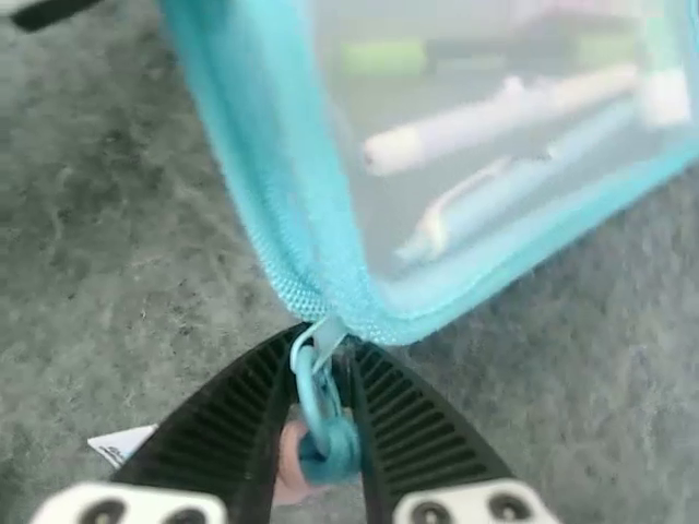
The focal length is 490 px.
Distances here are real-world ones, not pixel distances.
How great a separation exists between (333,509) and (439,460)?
139mm

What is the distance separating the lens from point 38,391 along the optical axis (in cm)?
18.2

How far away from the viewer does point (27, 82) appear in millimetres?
178

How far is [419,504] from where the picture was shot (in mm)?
74

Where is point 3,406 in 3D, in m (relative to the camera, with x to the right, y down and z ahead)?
(-0.130, 0.053, 0.179)

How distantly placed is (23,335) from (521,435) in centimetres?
20.8

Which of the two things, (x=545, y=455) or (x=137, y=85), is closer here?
(x=137, y=85)

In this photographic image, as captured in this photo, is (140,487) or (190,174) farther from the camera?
(190,174)

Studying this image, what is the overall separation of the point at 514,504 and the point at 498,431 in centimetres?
15.8

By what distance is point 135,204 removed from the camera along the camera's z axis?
0.613ft

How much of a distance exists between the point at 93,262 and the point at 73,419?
0.059m

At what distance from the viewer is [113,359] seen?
18.7cm

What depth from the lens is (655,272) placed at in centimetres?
24.1

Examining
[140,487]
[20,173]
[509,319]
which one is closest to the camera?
[140,487]

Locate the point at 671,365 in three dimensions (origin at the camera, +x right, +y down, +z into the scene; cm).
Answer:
(15.4, 5.1, 24.5)

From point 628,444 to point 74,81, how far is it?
0.287 m

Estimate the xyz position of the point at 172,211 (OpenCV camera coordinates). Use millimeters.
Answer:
(-72, -20, 190)

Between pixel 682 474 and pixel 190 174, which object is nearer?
pixel 190 174

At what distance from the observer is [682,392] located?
24.7 cm

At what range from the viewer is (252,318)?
0.646 ft

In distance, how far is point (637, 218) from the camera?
0.238m

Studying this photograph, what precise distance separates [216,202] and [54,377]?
8.8 centimetres

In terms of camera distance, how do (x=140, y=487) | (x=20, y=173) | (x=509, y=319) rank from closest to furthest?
(x=140, y=487) → (x=20, y=173) → (x=509, y=319)
